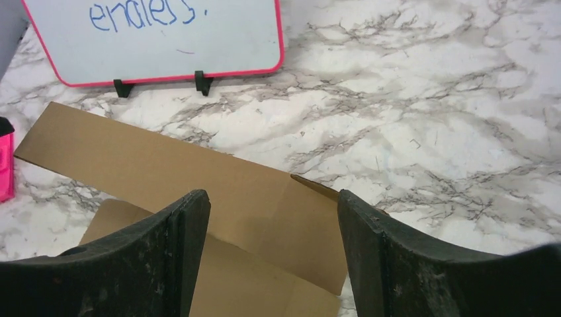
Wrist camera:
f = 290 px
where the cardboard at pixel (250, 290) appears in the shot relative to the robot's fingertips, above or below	below
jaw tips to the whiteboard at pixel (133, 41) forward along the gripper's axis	35 cm
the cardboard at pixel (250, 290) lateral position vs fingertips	left by 3 cm
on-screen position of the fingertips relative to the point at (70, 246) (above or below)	above
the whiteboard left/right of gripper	left
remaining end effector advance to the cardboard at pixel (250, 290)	2 cm
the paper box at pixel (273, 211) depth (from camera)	19 cm
